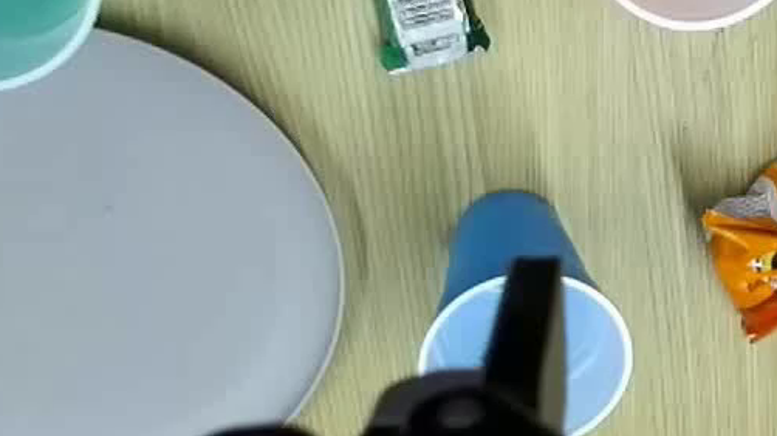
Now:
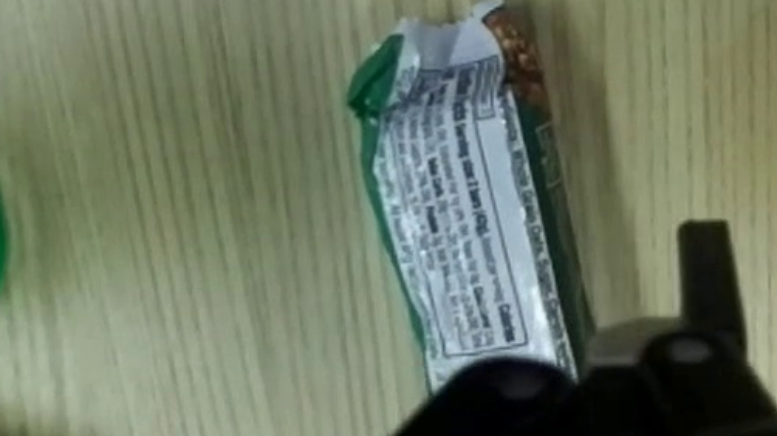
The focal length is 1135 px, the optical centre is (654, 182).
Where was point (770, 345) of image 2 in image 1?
out of view
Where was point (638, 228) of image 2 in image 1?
out of view
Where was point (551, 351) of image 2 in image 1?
out of view
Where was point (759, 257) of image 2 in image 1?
out of view
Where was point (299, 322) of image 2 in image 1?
out of view
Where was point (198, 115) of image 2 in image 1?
out of view
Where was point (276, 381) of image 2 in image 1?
out of view
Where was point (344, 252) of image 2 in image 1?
out of view
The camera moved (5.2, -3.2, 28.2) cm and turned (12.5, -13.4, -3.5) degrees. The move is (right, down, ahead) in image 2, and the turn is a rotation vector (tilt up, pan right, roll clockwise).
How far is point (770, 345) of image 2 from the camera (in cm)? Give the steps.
Match in image 1: out of view, so can't triangulate
Estimated depth: about 27.9 cm
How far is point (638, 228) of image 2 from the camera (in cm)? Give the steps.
Match in image 1: out of view, so can't triangulate
Estimated depth: about 27.5 cm
